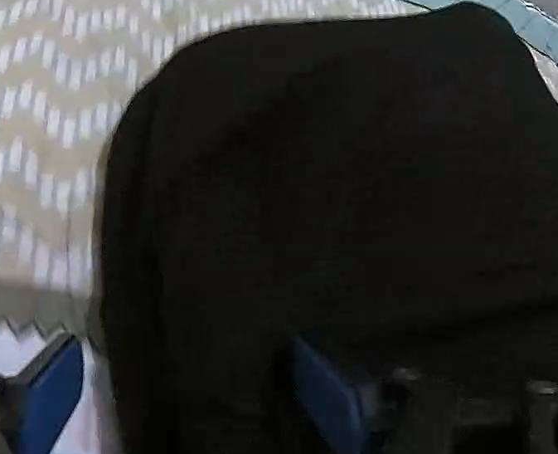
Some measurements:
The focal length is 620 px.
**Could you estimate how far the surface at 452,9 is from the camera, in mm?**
254 millimetres

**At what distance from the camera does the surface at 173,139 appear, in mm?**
192 millimetres

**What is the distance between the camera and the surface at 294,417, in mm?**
139 millimetres

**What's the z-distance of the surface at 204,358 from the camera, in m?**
0.148 metres

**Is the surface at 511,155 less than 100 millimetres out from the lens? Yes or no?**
no

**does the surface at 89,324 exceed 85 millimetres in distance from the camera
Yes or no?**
yes

